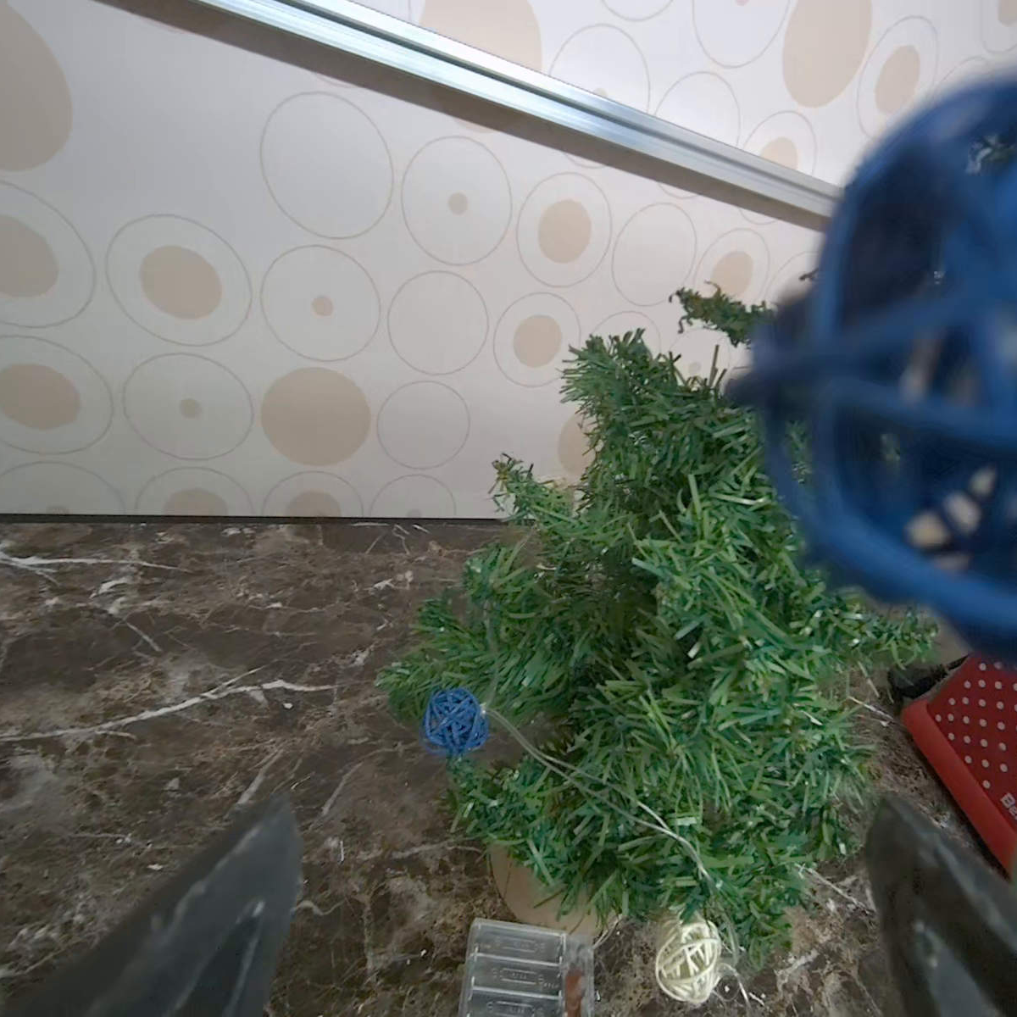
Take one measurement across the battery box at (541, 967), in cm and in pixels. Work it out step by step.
Physical size ≈ 7.9 cm
Edges: (464, 967), (593, 967)
Size in the image = 593 - 464 = 129 px
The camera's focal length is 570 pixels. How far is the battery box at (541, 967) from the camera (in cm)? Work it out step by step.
Distance = focal length * physical size / size in the image = 570 * 7.9 / 129 = 34.9 cm
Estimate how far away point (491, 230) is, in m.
0.56
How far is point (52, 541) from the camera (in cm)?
49.8
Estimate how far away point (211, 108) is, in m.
0.44
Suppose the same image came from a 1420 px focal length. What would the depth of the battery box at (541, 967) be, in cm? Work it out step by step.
Distance = focal length * physical size / size in the image = 1420 * 7.9 / 129 = 87.0 cm
